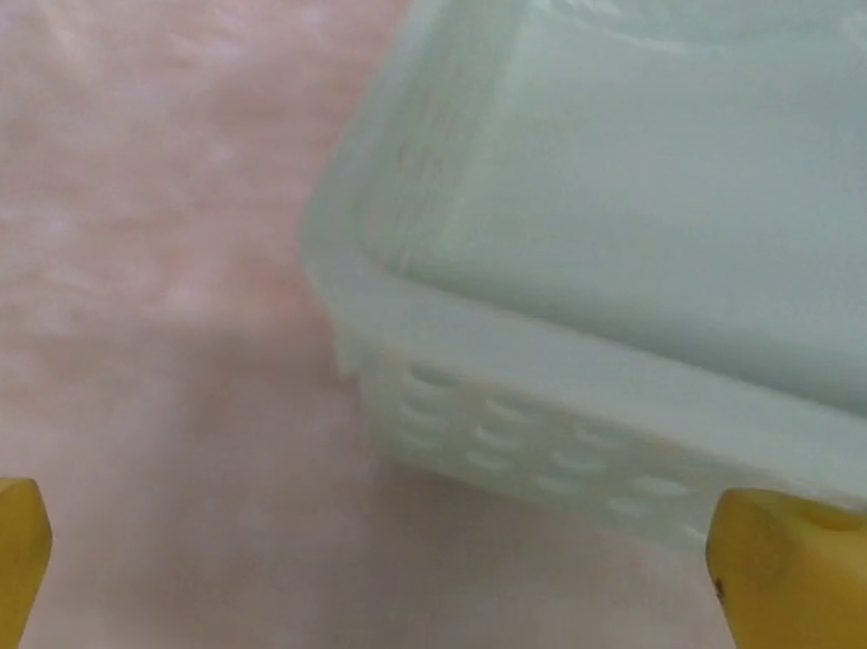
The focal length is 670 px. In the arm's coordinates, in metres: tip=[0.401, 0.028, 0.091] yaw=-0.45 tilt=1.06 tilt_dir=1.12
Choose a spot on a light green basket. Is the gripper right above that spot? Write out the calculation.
Light green basket: pixel (616, 225)
Going straight down, the gripper lands at: (377, 606)
Error right in the image ≈ 0.076 m
Error up in the image ≈ 0.110 m
Image right, in the arm's axes = (cos(yaw), sin(yaw)) = (cos(-0.45), sin(-0.45)) = (0.900, -0.435)
Image up, in the arm's axes = (-sin(yaw), cos(yaw)) = (0.435, 0.900)
Move = error right · image right + error up · image up = 0.076 · (0.900, -0.435) + 0.110 · (0.435, 0.900) = (0.116, 0.066) m
Target = tip + move = (0.401, 0.028) + (0.116, 0.066) = (0.517, 0.094) m
Length of the move = √(0.116² + 0.066²) = 0.133 m
Lined up (within 0.02 m)? 0.133 ≥ 0.02, so no
